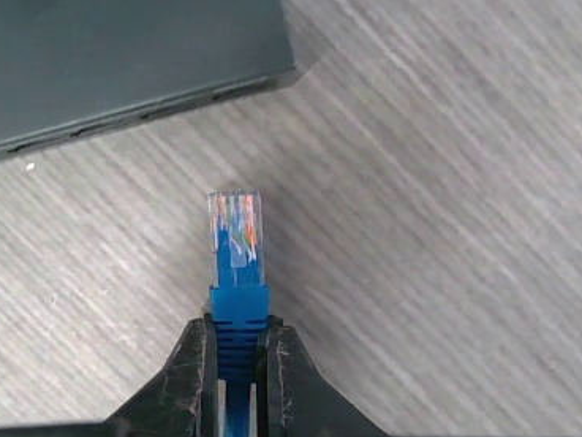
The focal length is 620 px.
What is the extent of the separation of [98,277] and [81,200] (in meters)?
0.019

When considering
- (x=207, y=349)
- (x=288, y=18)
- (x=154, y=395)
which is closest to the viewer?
(x=154, y=395)

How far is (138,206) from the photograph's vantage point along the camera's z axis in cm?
15.0

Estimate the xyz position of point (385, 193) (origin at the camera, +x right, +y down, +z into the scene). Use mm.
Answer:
(22, -6, 152)

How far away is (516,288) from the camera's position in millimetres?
154

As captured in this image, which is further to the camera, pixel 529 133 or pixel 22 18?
pixel 529 133

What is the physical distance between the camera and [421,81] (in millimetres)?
150

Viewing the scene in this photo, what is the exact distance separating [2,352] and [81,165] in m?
0.052

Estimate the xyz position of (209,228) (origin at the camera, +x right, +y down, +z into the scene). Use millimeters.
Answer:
(-20, 3, 151)

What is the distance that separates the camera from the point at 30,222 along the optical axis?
14.9 centimetres

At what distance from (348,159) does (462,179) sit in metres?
0.028

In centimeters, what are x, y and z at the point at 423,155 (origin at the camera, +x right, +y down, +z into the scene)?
(3.1, -1.5, 15.1)

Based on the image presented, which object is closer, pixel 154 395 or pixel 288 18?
pixel 154 395

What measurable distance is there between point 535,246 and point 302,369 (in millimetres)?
77

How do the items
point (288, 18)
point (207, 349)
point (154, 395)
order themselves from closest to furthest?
point (154, 395) → point (207, 349) → point (288, 18)

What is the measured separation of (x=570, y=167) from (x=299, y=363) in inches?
3.45

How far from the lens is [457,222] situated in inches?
6.01

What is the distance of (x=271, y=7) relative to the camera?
12.4cm

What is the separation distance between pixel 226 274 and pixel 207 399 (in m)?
0.045

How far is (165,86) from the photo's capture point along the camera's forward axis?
12.5cm

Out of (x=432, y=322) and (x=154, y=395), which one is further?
(x=432, y=322)

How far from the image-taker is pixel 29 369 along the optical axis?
0.496ft

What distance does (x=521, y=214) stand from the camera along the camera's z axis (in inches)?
6.02
